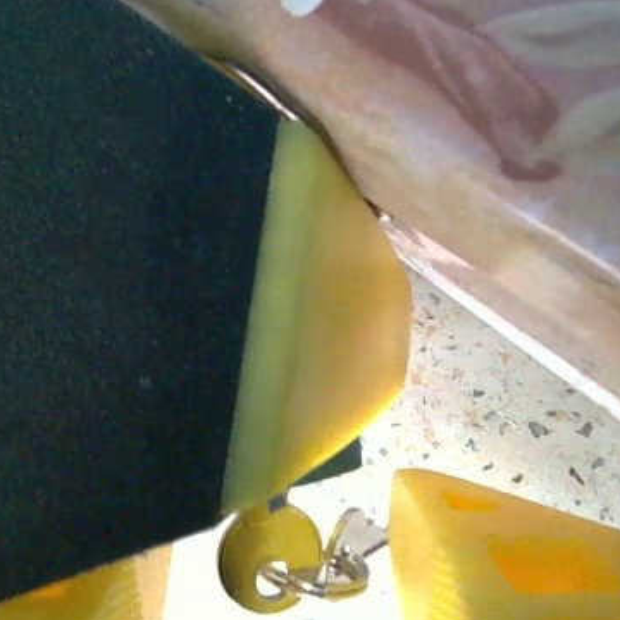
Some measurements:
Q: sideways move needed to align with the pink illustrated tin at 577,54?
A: Right: 2.3 cm.
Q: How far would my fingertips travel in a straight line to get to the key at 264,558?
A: 1.0 cm.
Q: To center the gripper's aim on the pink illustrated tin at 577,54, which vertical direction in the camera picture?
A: Up.
